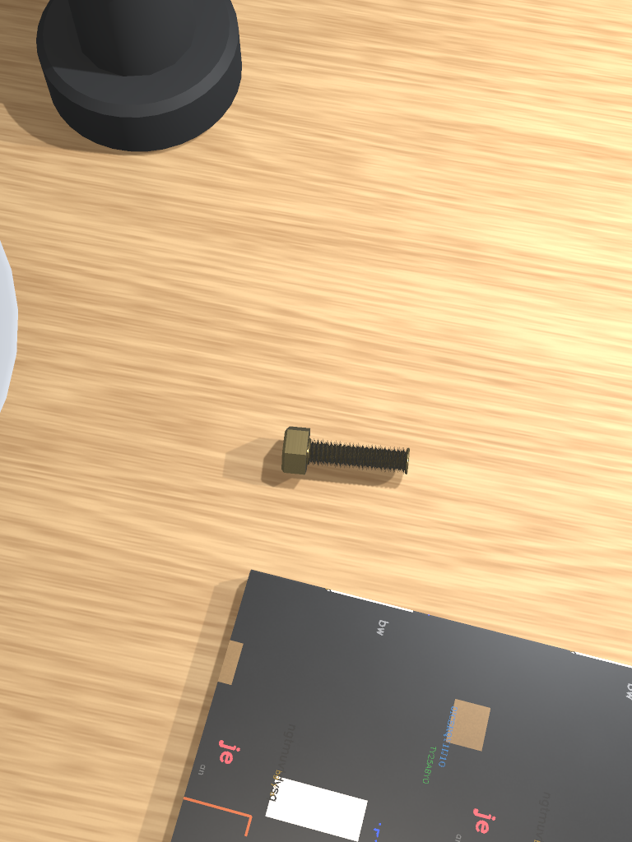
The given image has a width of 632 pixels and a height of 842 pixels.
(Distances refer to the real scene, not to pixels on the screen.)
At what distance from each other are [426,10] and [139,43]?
162 mm

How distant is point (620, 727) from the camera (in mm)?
497

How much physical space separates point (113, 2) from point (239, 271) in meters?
0.13

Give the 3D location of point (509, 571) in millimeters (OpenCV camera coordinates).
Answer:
(81, 63, 533)

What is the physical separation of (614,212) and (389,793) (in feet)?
0.95

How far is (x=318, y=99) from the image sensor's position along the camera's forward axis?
2.057 feet

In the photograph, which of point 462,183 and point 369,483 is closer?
point 369,483

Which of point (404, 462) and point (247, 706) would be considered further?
point (404, 462)

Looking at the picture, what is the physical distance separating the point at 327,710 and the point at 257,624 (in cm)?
4.4

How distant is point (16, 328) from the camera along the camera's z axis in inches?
21.91

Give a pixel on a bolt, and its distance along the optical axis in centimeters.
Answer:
(312, 451), 54.0 centimeters

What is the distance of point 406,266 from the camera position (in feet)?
1.94

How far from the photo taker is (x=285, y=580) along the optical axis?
521mm

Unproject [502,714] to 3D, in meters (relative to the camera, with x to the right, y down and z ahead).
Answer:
(0.073, 0.115, 0.499)

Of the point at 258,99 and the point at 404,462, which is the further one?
the point at 258,99

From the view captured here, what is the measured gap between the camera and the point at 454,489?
0.55 meters

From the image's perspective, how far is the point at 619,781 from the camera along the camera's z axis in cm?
48.9

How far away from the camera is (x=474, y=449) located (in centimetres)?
55.4
